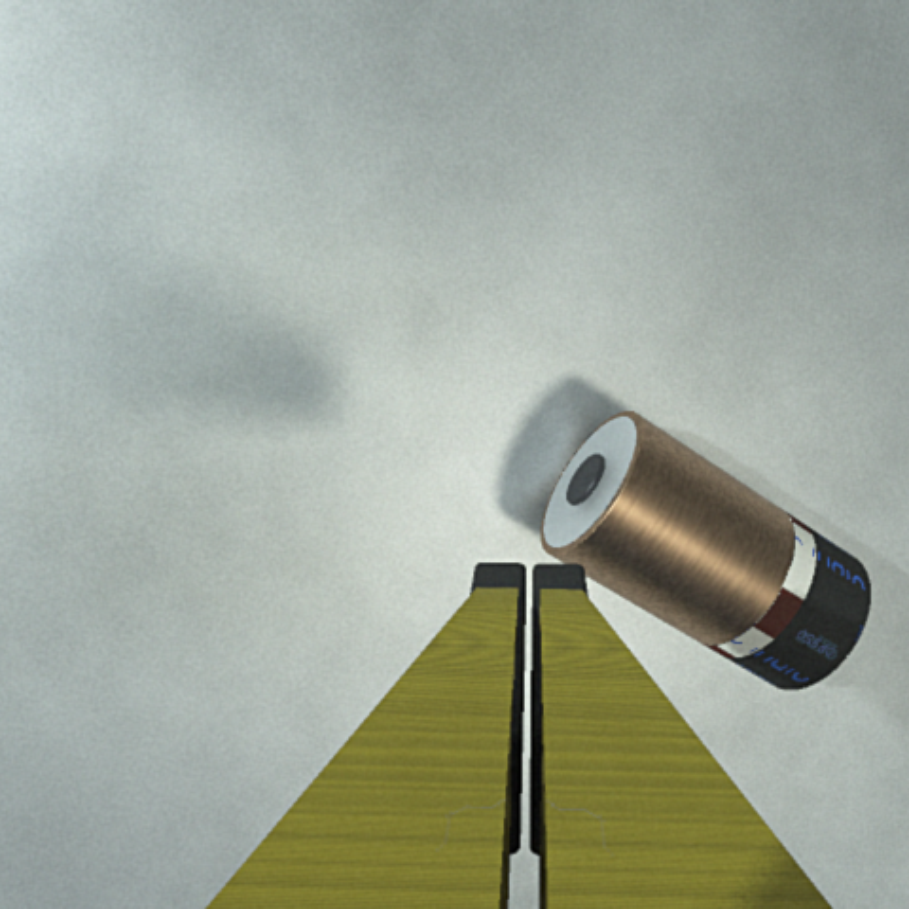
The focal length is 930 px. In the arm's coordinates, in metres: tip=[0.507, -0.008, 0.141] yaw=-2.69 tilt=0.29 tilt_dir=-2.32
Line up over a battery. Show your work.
Battery: pixel (707, 553)
Going straight down, the gripper lands at: (433, 494)
Offset right in the picture: about 0.047 m
Offset up in the picture: about -0.007 m
Picture right, in the arm's axes = (cos(yaw), sin(yaw)) = (cos(-2.69), sin(-2.69)) = (-0.900, -0.436)
Picture up, in the arm's axes = (-sin(yaw), cos(yaw)) = (0.436, -0.900)
Move = offset right * picture right + offset up * picture up = 0.047 * (-0.900, -0.436) + (-0.007) * (0.436, -0.900) = (-0.045, -0.014) m
Goal = tip + move = (0.507, -0.008) + (-0.045, -0.014) = (0.462, -0.022) m
Distance to move = sqrt((-0.045)^2 + (-0.014)^2) = 0.047 m
Lined up already (within 0.02 m)? 0.047 >= 0.02, so no
